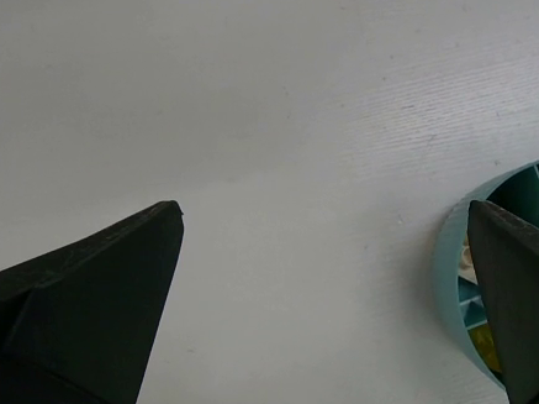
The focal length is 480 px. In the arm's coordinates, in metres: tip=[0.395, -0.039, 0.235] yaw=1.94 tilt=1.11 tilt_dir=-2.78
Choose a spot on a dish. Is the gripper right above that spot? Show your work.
Dish: at (450, 250)
Spot straight below the gripper: (324, 245)
Error right in the image ≈ 0.076 m
Error up in the image ≈ -0.007 m
Image right, in the arm's axes = (cos(yaw), sin(yaw)) = (cos(1.94), sin(1.94)) = (-0.361, 0.933)
Image up, in the arm's axes = (-sin(yaw), cos(yaw)) = (-0.933, -0.361)
Move = error right * image right + error up * image up = 0.076 * (-0.361, 0.933) + (-0.007) * (-0.933, -0.361) = (-0.021, 0.073) m
New position = tip + move = (0.395, -0.039) + (-0.021, 0.073) = (0.374, 0.034) m
Distance to move = sqrt((-0.021)^2 + 0.073^2) = 0.076 m
Lined up (within 0.02 m)? 0.076 >= 0.02, so no
